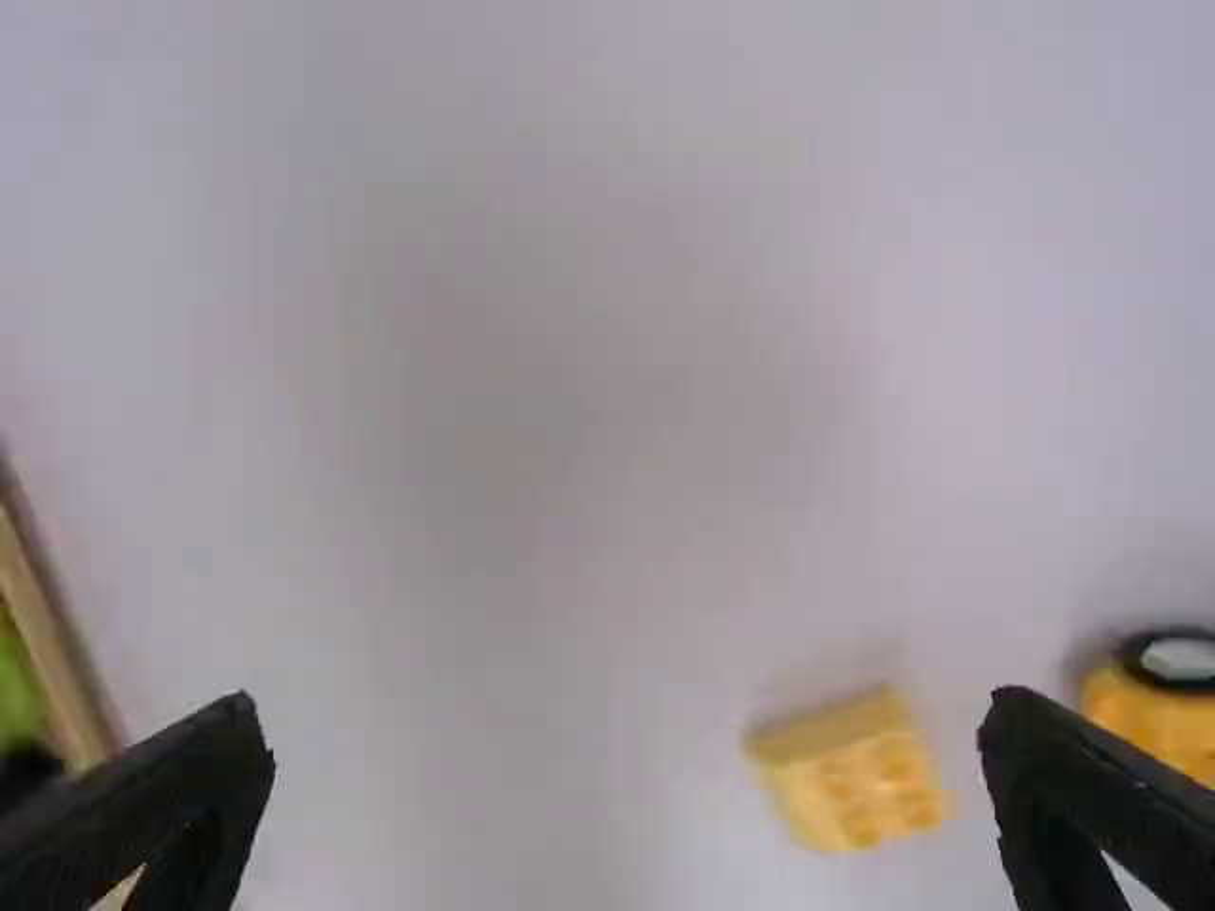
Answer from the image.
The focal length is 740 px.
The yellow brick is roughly 4.6 cm across.
